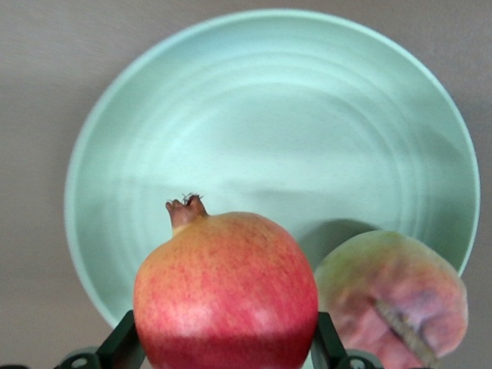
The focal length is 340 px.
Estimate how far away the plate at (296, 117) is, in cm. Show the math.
Actual span ≈ 21.8 cm
Edge pixels: (66, 186), (464, 125)
Span in the image = √((464 - 66)² + (186 - 125)²) = 403 px
Depth = focal length × actual span / span in the image = 340 × 21.8 / 403 = 18.4 cm
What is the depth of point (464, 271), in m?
0.226
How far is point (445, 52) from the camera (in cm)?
18.2
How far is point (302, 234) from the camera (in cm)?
21.4
